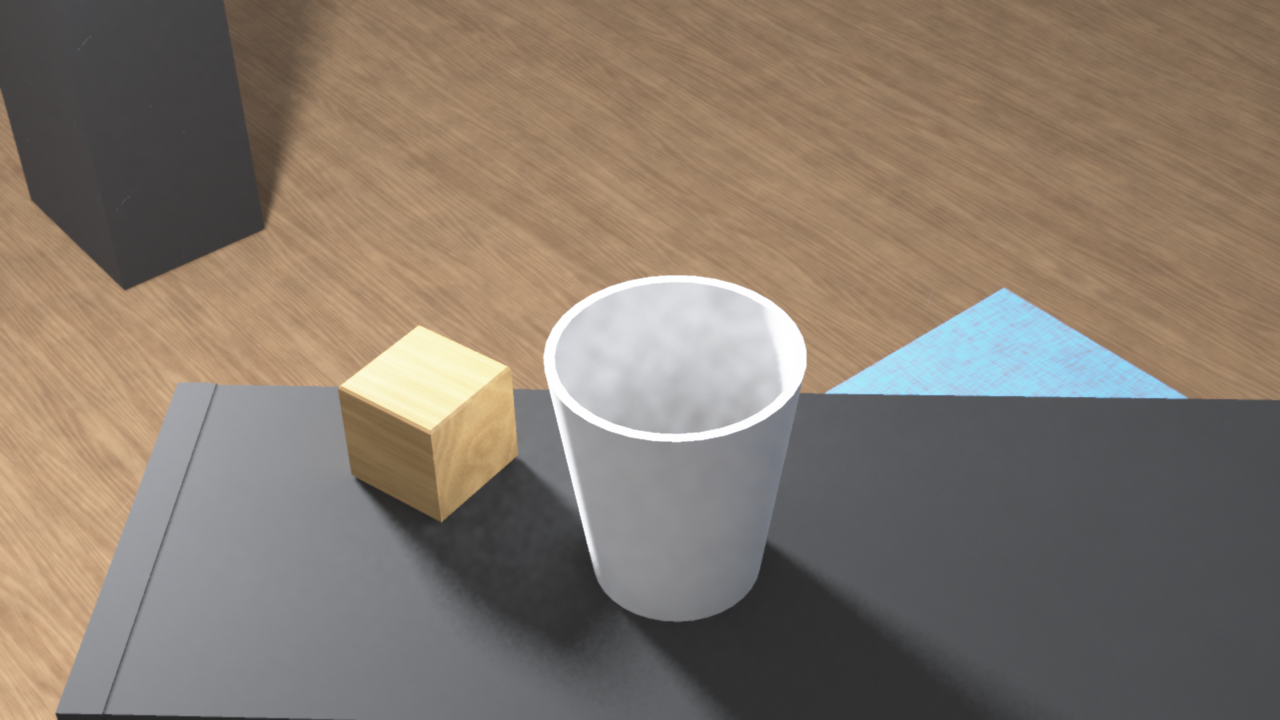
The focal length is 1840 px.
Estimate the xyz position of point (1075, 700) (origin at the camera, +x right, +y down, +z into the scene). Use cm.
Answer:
(13.2, 10.3, 55.7)

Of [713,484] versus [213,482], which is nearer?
[713,484]

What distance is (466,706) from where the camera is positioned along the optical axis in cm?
56.0

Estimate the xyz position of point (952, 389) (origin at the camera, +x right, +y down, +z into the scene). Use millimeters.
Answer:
(242, 23, 1429)

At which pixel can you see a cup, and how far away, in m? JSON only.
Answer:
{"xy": [675, 490], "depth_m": 0.537}

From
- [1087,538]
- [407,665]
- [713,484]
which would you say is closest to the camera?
[713,484]

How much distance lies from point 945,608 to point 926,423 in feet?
0.29

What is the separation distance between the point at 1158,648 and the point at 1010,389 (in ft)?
2.85

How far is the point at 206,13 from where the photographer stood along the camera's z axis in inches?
99.59

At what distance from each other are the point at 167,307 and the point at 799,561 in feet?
7.11

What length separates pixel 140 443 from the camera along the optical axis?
94.99 inches

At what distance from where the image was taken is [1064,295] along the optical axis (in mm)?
2621

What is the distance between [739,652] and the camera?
0.57 metres

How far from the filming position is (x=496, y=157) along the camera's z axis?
292.8 cm

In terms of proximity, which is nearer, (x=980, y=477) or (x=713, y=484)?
(x=713, y=484)

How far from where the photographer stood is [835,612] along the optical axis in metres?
0.59

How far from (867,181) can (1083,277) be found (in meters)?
0.38

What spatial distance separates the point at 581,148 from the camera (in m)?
2.94
